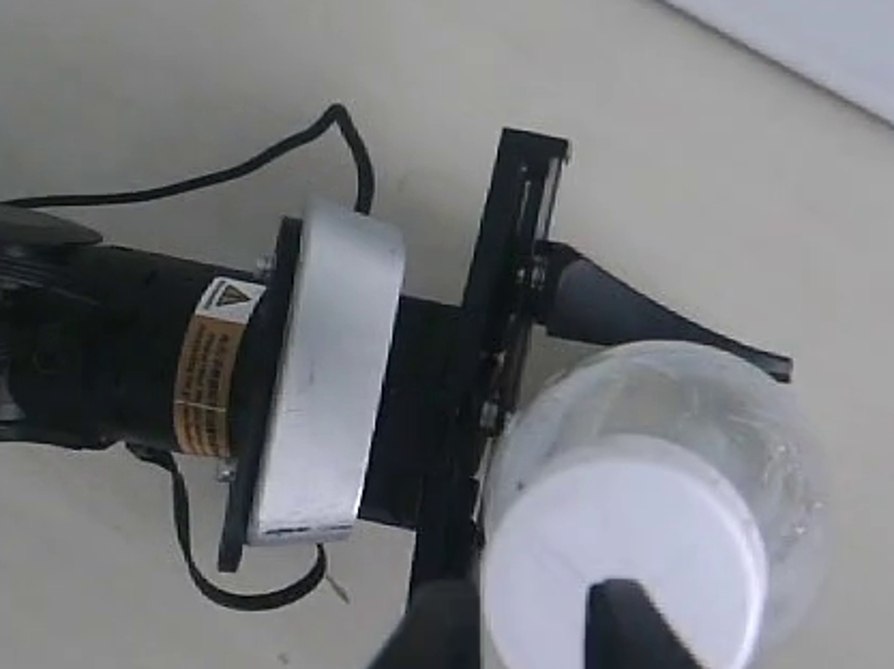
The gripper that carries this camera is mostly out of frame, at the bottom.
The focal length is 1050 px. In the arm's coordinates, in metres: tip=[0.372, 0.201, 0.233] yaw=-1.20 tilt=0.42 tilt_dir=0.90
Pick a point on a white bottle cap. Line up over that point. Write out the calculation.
White bottle cap: pixel (639, 509)
Going straight down, the gripper lands at: (582, 599)
Error right in the picture ≈ 0.007 m
Error up in the picture ≈ 0.013 m
Picture right, in the arm's axes = (cos(yaw), sin(yaw)) = (cos(-1.20), sin(-1.20)) = (0.362, -0.932)
Picture up, in the arm's axes = (-sin(yaw), cos(yaw)) = (0.932, 0.362)
Move = error right × picture right + error up × picture up = 0.007 × (0.362, -0.932) + 0.013 × (0.932, 0.362) = (0.015, -0.002) m
Target = tip + move = (0.372, 0.201) + (0.015, -0.002) = (0.387, 0.199) m
Distance to move = √(0.015² + (-0.002)²) = 0.015 m
Lined up to begin with (within 0.02 m)? 0.015 < 0.02, so yes
